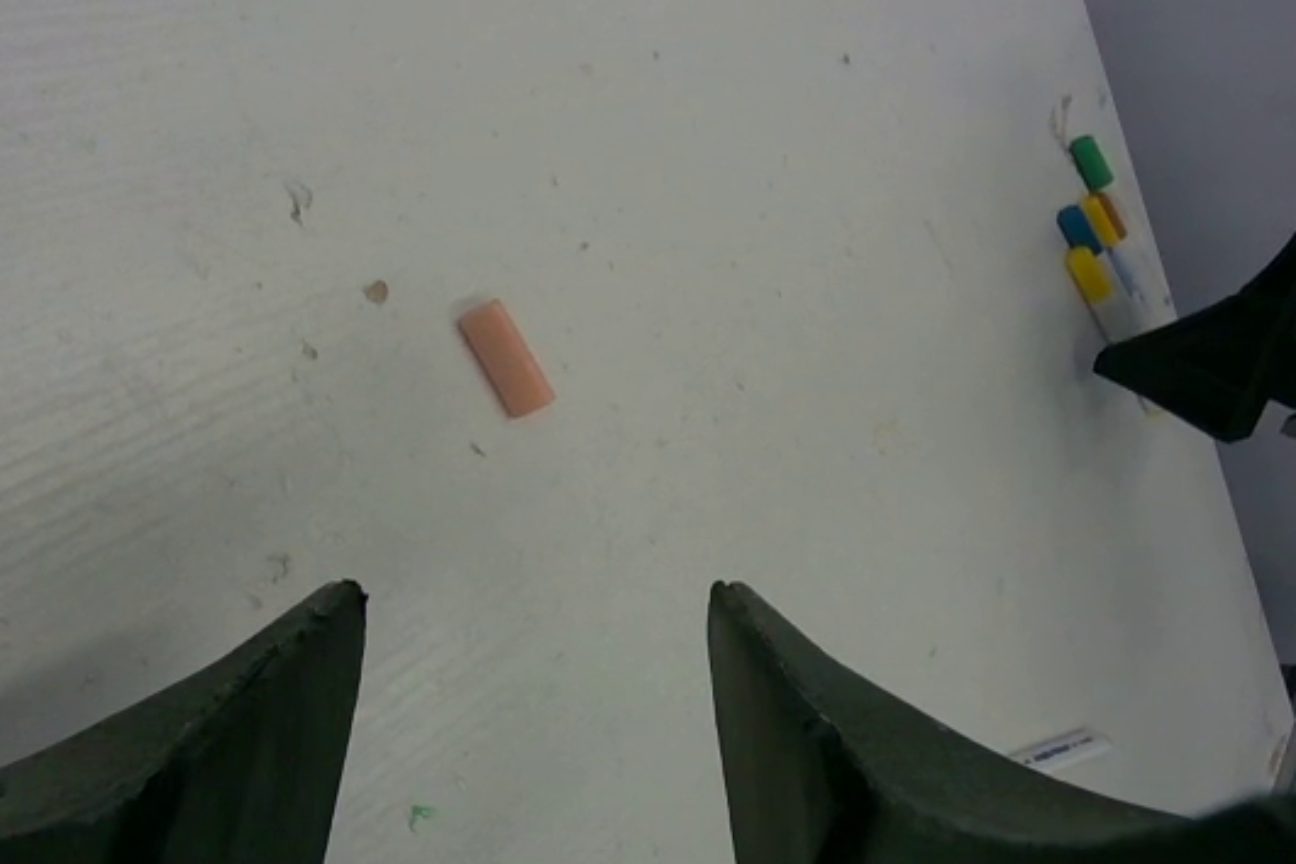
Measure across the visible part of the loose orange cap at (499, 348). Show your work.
Actual size ≈ 3.1 cm
Edge pixels: (475, 306), (534, 410)
Apparent size = √((534 − 475)² + (410 − 306)²) = 120 px
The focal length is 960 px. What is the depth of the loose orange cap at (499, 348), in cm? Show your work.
Depth = focal length × actual size ÷ apparent size = 960 × 3.1 ÷ 120 = 24.8 cm
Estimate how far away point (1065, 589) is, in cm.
45.1
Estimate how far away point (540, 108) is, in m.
0.275
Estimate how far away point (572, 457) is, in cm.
26.7
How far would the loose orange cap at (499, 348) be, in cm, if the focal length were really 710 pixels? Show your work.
Depth = focal length × actual size ÷ apparent size = 710 × 3.1 ÷ 120 = 18.3 cm
